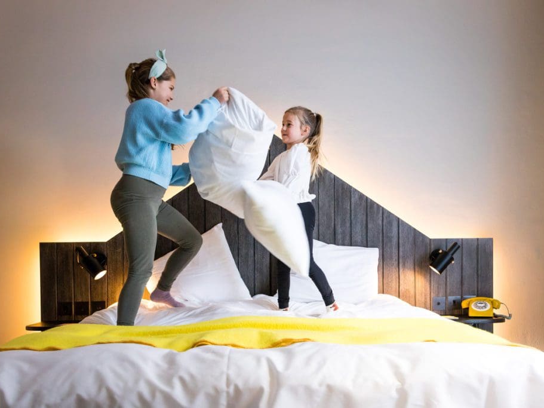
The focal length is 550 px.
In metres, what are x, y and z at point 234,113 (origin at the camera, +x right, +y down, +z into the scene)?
(-0.16, -0.38, 2.29)

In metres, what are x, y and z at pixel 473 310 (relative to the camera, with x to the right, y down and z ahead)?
(1.12, 0.59, 3.07)

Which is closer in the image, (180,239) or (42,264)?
(180,239)

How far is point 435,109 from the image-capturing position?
3.42m

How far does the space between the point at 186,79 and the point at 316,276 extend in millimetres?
1543

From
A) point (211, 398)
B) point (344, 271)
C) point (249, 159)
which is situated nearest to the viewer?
point (211, 398)

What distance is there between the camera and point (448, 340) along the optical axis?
1536 millimetres

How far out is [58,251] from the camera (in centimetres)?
309

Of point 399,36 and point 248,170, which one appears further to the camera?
point 399,36

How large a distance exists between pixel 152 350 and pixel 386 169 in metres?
2.33

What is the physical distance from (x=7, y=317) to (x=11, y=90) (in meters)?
1.36

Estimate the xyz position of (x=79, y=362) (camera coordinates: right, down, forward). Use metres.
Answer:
(-0.46, 0.38, 1.32)

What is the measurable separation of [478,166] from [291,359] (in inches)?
98.9

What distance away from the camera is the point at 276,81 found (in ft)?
11.0

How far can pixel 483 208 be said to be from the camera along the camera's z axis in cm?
341

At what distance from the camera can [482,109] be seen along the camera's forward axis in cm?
343

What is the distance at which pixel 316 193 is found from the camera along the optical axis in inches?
127

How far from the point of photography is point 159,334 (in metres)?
1.64

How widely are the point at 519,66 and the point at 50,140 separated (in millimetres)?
2908

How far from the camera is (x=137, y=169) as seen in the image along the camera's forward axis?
220 cm

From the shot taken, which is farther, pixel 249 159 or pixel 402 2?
pixel 402 2

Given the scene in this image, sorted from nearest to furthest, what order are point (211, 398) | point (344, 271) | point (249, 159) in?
point (211, 398)
point (249, 159)
point (344, 271)

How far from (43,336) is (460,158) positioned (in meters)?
2.69
